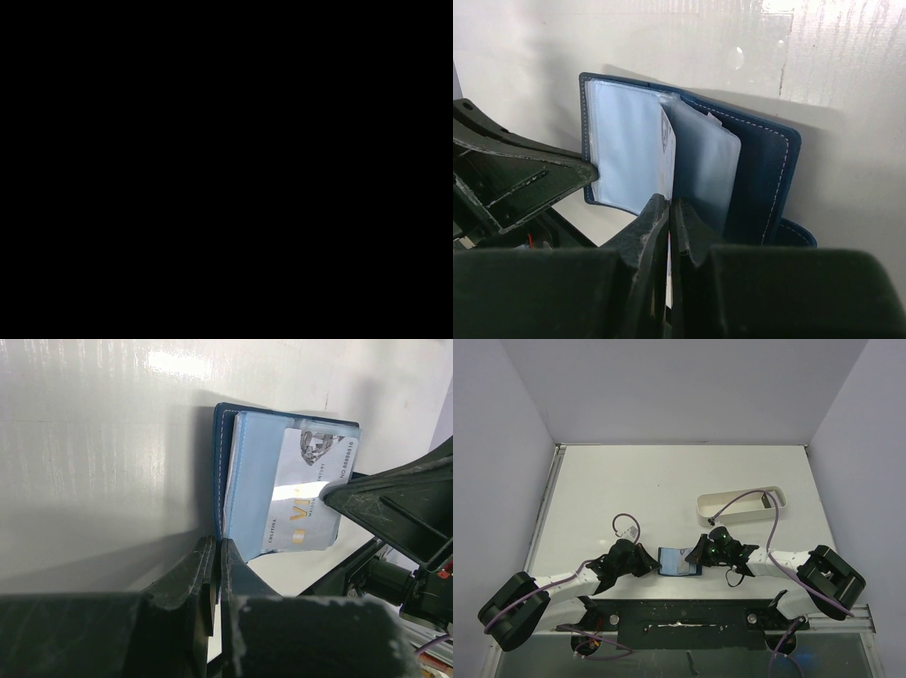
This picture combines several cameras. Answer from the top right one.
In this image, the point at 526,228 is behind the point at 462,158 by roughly 210mm.
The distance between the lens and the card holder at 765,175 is 132mm.
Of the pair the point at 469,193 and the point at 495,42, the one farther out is the point at 495,42.
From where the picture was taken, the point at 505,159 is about 196mm away.
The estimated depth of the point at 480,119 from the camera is 212mm.
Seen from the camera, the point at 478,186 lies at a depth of 194mm.
